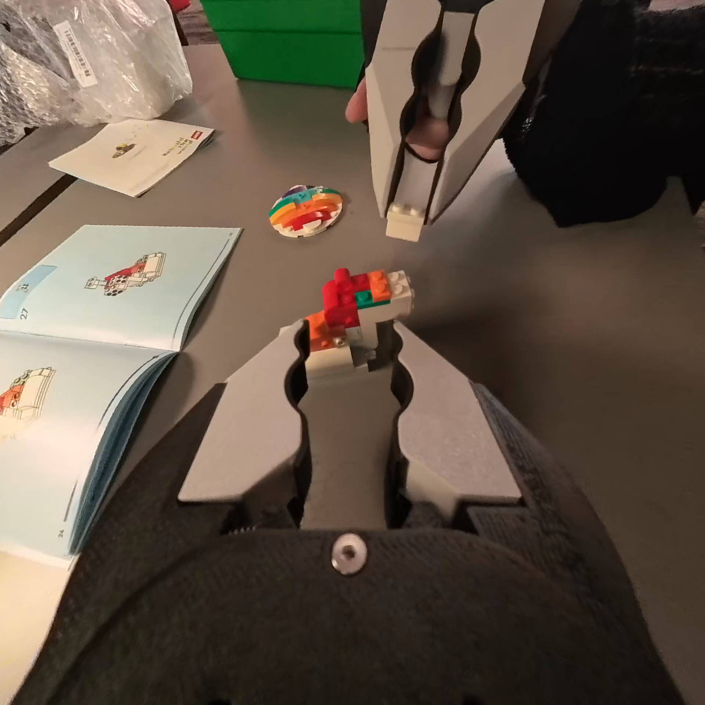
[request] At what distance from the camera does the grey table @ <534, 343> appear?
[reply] Approximately 17.7cm
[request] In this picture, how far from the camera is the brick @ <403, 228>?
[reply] Approximately 14.5cm
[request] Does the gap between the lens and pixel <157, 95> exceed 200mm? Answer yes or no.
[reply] Yes
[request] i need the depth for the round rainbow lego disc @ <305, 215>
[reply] Approximately 24.6cm
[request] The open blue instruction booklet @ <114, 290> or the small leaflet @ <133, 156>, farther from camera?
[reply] The small leaflet
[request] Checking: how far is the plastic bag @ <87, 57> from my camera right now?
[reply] Approximately 32.8cm
